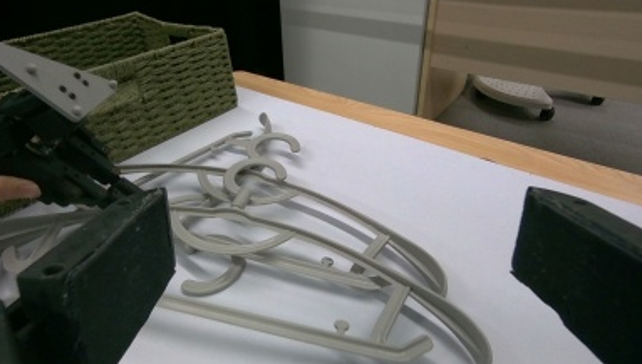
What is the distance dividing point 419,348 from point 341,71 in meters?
1.58

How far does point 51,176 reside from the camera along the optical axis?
0.27 meters

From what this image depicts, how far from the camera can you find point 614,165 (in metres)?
1.42

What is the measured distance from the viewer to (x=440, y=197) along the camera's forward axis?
38.3cm

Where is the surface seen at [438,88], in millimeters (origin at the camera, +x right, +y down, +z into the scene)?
(532, -427, 1666)

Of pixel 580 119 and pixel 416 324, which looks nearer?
pixel 416 324

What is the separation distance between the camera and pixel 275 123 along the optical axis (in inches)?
20.99

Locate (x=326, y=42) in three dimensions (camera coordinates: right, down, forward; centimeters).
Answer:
(2.2, -64.0, 166.8)

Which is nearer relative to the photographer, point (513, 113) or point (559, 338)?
point (559, 338)

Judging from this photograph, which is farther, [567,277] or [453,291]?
[453,291]

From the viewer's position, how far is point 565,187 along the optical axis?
390 millimetres

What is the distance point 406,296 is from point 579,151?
1588mm

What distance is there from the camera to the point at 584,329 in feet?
0.25

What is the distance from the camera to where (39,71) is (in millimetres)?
238

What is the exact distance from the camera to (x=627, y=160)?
1.45 meters

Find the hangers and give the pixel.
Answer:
[290,228]

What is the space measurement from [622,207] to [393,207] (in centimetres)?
21.9

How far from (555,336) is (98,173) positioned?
1.250 feet
